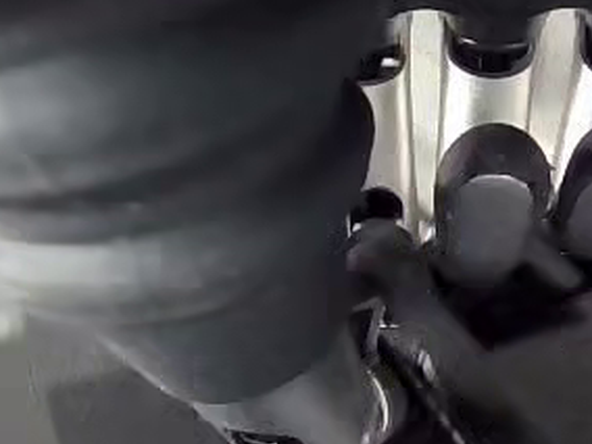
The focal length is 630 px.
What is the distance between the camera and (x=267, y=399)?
0.084 m

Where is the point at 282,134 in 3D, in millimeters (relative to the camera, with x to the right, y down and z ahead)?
(-1, -8, 64)

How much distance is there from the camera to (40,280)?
0.074 m

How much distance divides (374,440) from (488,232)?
0.039 metres

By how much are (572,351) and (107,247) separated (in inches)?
3.71

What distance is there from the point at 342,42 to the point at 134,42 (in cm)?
1.9

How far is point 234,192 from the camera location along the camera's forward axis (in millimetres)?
66

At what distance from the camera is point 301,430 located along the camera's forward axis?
0.083 m

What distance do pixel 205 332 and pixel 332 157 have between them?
26 mm

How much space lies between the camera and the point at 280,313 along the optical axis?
0.078 metres

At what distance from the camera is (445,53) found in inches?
5.02

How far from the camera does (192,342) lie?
79 millimetres

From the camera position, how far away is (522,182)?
9.4 cm

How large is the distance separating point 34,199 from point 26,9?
0.063 ft

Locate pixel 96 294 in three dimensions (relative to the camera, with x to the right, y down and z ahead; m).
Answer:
(-0.021, 0.008, 0.074)

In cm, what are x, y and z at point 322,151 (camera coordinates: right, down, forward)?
(0.3, -0.7, 6.9)

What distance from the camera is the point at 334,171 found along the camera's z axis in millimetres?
72
